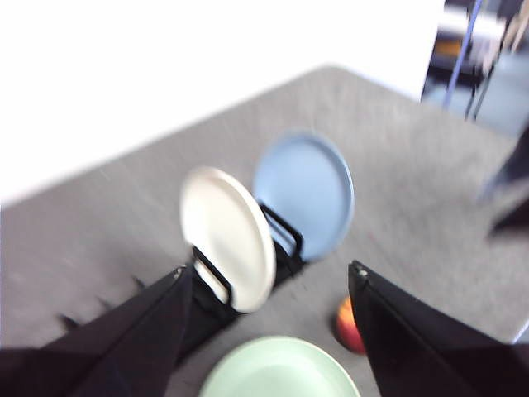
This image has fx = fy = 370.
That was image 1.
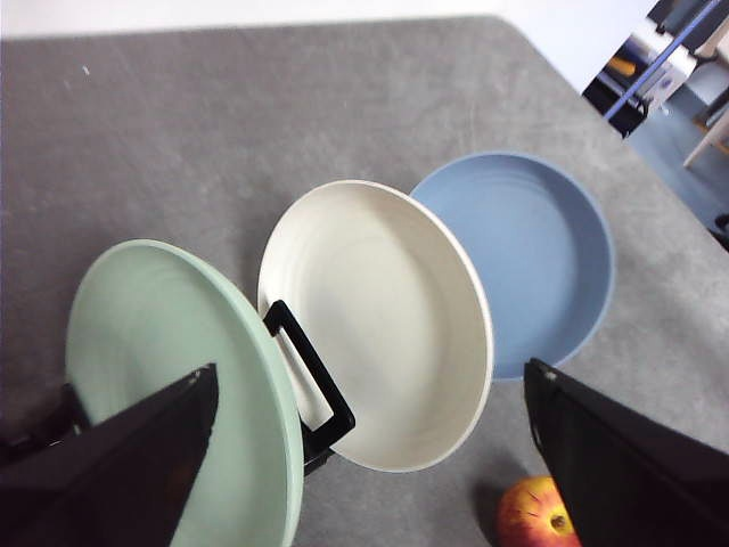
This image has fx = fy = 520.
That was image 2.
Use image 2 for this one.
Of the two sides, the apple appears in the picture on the right.
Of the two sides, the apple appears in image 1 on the right.
